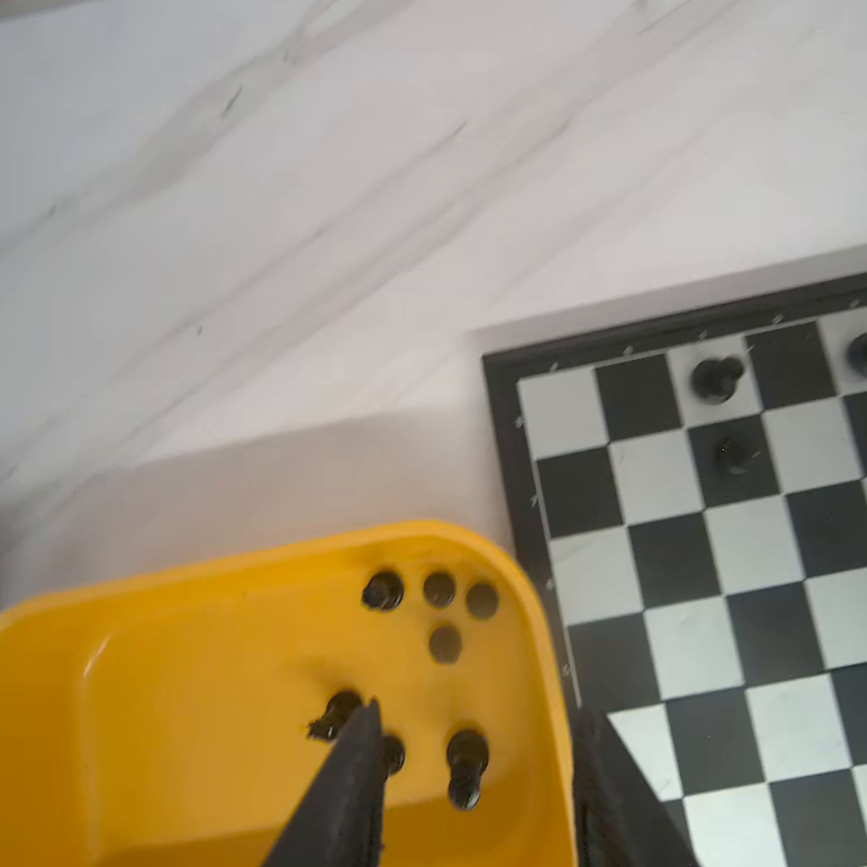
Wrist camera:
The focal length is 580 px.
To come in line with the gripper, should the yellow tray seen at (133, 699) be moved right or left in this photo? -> right
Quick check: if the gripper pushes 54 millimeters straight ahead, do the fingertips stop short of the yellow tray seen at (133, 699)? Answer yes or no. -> yes
